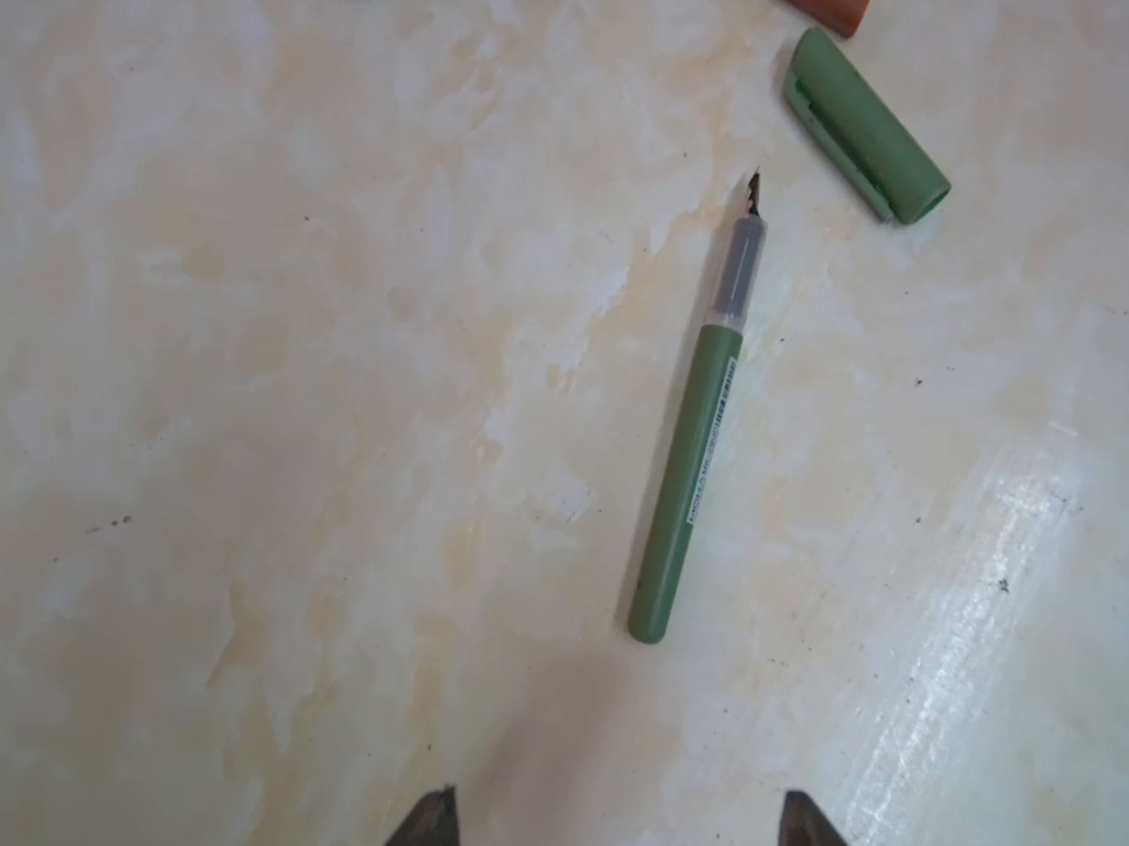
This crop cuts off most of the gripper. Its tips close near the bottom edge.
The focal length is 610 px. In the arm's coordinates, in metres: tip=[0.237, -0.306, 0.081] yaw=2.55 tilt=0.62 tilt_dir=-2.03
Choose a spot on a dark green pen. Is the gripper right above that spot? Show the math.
Dark green pen: pixel (686, 466)
Where the gripper would land: (636, 715)
Offset right in the image ≈ 0.014 m
Offset up in the image ≈ 0.061 m
Image right, in the arm's axes = (cos(yaw), sin(yaw)) = (cos(2.55), sin(2.55)) = (-0.830, 0.558)
Image up, in the arm's axes = (-sin(yaw), cos(yaw)) = (-0.558, -0.830)
Move = offset right × image right + offset up × image up = 0.014 × (-0.830, 0.558) + 0.061 × (-0.558, -0.830) = (-0.046, -0.043) m
Goal = tip + move = (0.237, -0.306) + (-0.046, -0.043) = (0.191, -0.349) m
Length of the move = √((-0.046)² + (-0.043)²) = 0.063 m
Lined up (within 0.02 m)? 0.063 ≥ 0.02, so no
